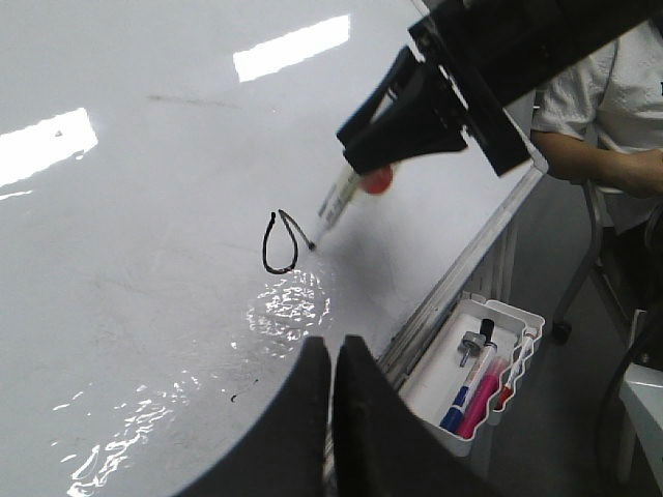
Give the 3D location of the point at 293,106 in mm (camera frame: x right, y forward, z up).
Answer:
(-33, 433, 103)

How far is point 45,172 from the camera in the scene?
28.9cm

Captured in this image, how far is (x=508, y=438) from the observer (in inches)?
50.70

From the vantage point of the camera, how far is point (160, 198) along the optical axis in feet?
1.06

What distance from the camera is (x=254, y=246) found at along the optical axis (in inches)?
13.84

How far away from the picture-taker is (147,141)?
0.34 meters

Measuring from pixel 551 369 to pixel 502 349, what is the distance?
96.0cm

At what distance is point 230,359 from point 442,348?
1.224 feet

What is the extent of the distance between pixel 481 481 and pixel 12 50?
1.145 ft

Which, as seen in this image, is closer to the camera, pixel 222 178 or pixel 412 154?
pixel 412 154

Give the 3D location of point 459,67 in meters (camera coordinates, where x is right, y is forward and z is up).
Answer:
(0.071, 0.284, 0.089)

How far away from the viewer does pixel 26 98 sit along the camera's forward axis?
0.30 m

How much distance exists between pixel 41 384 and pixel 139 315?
0.188ft

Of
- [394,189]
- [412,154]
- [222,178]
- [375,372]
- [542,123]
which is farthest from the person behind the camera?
[542,123]

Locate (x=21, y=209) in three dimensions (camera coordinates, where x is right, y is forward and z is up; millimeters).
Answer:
(-165, 274, 10)

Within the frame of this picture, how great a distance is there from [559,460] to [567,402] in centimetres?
16.9

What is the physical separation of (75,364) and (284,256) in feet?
0.49

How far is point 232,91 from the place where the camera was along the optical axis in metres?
0.40

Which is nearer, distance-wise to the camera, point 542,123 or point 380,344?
point 380,344

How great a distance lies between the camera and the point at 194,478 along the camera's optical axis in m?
0.27

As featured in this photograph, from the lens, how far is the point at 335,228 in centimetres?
40.5

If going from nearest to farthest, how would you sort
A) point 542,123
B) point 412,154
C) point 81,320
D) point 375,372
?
1. point 375,372
2. point 81,320
3. point 412,154
4. point 542,123

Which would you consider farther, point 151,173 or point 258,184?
point 258,184
